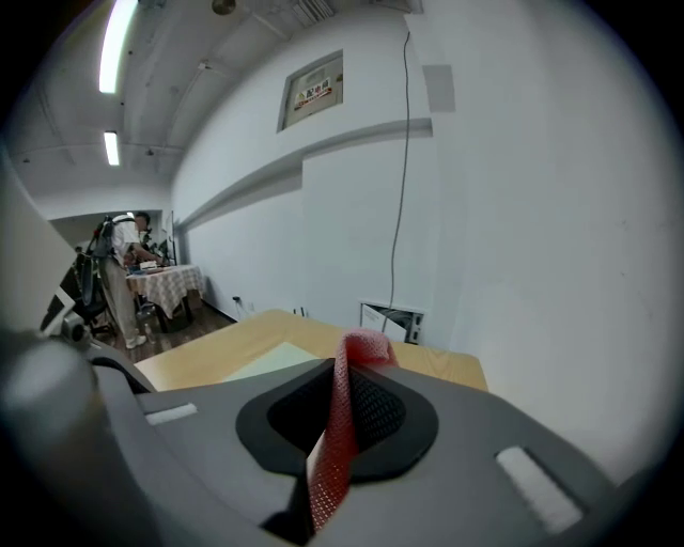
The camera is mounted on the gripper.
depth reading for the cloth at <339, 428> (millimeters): 80
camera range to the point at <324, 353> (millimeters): 319
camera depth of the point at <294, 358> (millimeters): 219
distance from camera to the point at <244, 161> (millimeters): 964
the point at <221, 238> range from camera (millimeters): 1535
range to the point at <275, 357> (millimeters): 218
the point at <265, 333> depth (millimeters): 384
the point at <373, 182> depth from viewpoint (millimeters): 628
